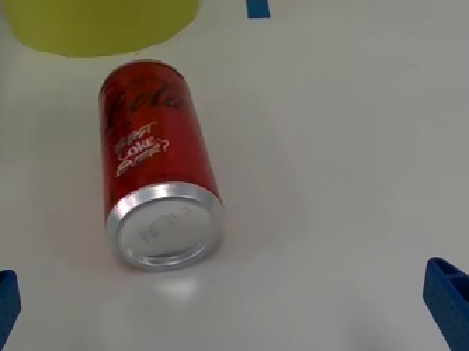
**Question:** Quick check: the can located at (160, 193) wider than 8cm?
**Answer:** No

